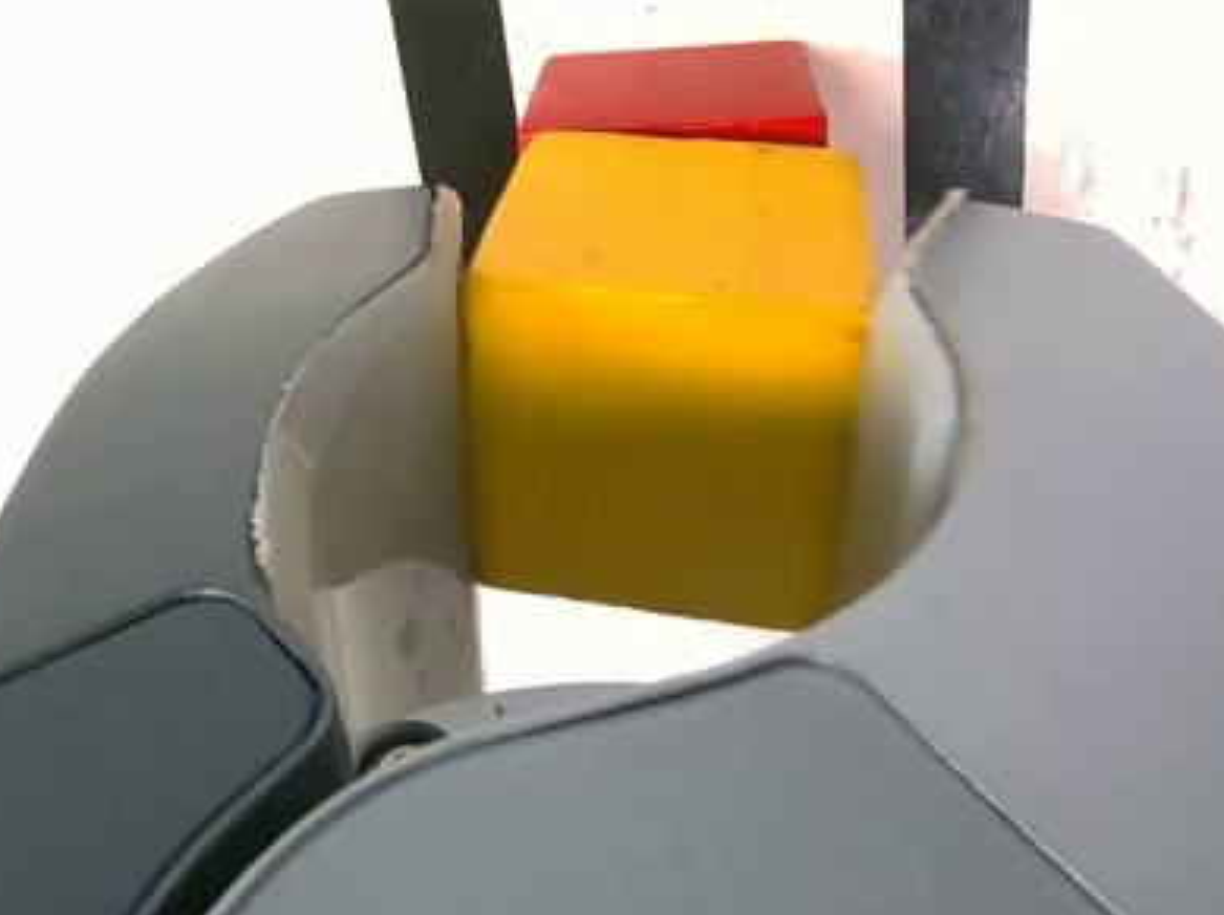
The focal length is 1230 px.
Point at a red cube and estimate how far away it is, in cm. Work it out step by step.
Location: (753, 95)
Opposite edges: (533, 94), (819, 94)
Apparent span = 819 - 533 = 286 px
Real span ≈ 3.9 cm
Distance from the camera = focal length × real span / apparent span = 1230 × 3.9 / 286 = 16.8 cm
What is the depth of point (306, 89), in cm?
20.7
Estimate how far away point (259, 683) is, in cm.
6.9
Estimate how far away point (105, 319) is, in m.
0.23
